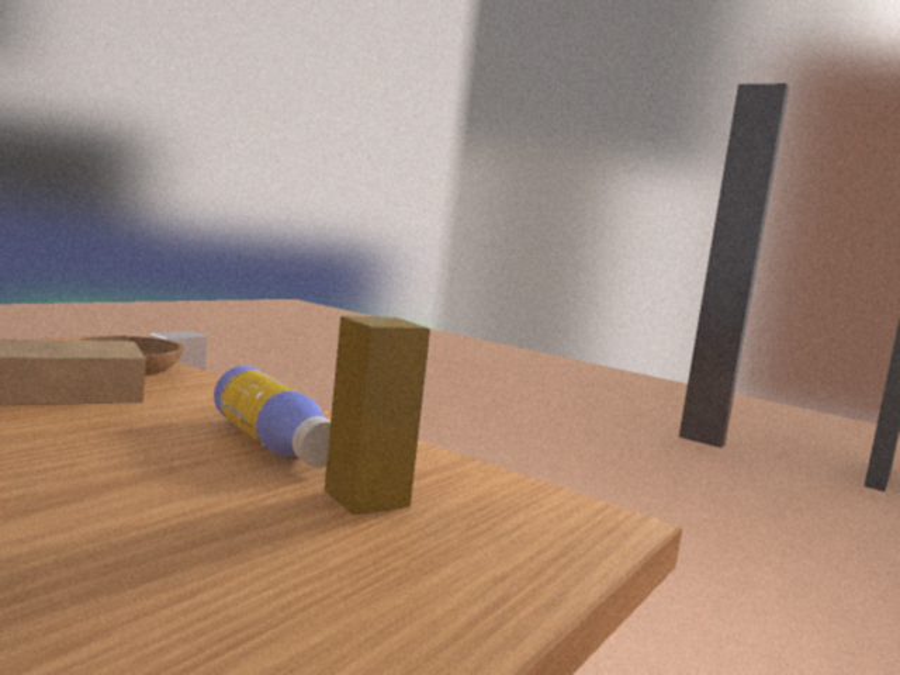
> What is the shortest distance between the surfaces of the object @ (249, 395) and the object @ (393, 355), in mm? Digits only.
22
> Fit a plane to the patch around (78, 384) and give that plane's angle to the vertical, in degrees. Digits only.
0
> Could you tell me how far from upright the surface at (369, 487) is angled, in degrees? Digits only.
0
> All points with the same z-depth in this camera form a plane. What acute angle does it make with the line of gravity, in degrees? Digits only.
8
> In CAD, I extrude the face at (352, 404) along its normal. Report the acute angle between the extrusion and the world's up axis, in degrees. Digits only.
90
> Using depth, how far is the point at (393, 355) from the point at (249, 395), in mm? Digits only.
152
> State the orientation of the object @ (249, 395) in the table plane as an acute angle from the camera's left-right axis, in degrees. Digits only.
52
